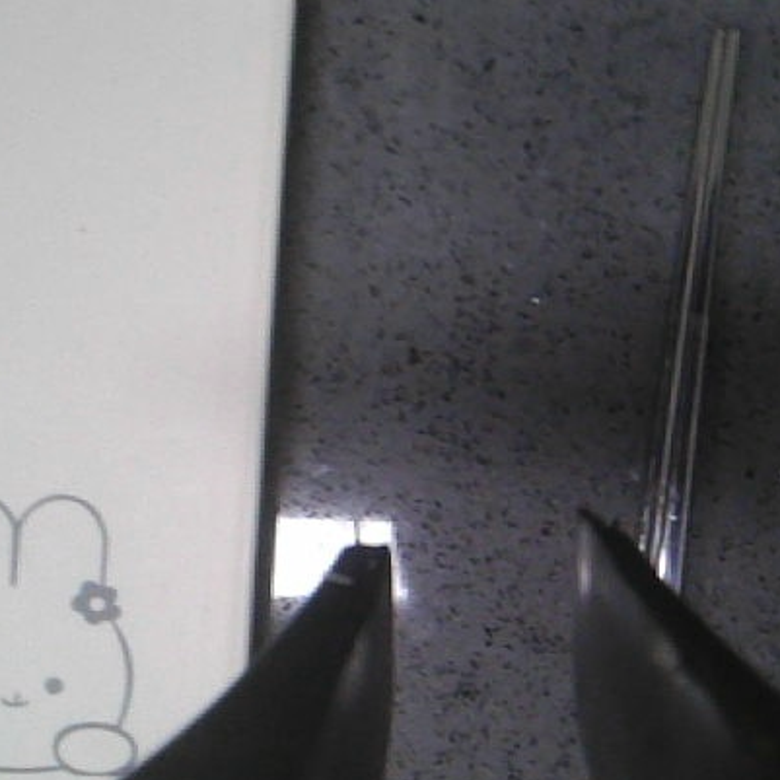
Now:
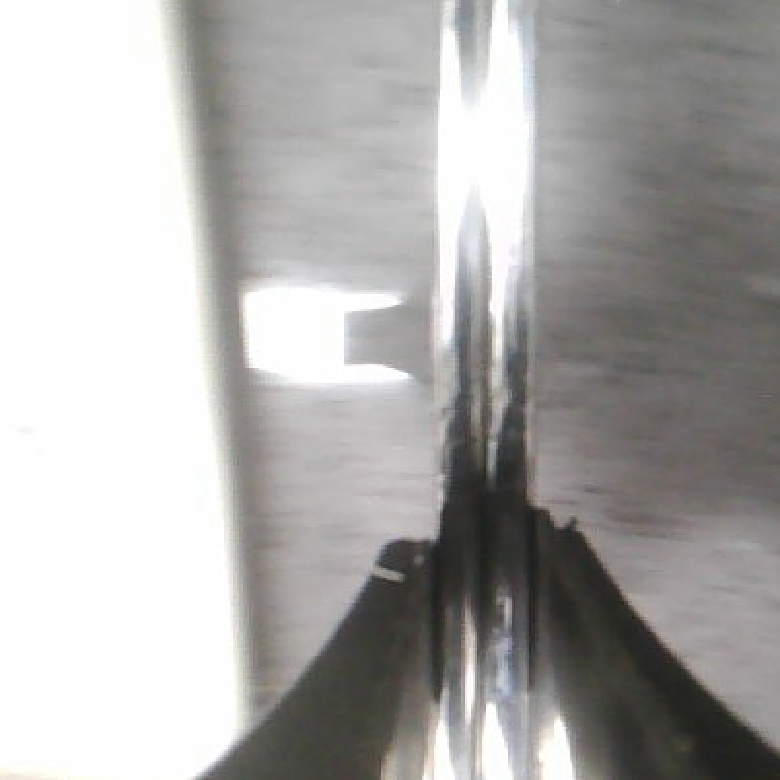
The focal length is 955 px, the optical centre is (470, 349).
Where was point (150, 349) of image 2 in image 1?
[222, 525]
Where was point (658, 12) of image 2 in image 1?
[566, 308]
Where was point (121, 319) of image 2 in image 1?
[202, 505]
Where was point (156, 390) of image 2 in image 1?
[224, 555]
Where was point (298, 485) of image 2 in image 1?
hidden
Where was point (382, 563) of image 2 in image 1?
on the gripper
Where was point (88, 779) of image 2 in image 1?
out of view
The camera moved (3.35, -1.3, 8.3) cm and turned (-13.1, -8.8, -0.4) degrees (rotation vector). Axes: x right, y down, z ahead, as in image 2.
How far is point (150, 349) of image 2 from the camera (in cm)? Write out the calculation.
In image 1: (222, 525)
Lens distortion: small
Without the rotation = (222, 525) rotated by (13.1, 8.8, 0.4) degrees = (376, 301)
Parallax in x = 376 - 150 = 226 px
Pixels from centre = 376 - 470 = -94 px
Depth = (focal length * move right - pixels from centre * move ahead) / parallax = (955 * 3.35 - (-94) * 8.3) / 226 = (3199.25 - (-780.2)) / 226 = 3979.45 / 226 = 17.6 cm
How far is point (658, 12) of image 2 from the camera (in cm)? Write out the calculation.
In image 1: (566, 308)
Lens distortion: small
Without the rotation = (566, 308) rotated by (13.1, 8.8, 0.4) degrees = (726, 79)
Parallax in x = 726 - 658 = 68 px
Pixels from centre = 726 - 470 = 256 px
Depth = (focal length * move right - pixels from centre * move ahead) / parallax = (955 * 3.35 - 256 * 8.3) / 68 = (3199.25 - 2124.8) / 68 = 1074.45 / 68 = 15.8 cm
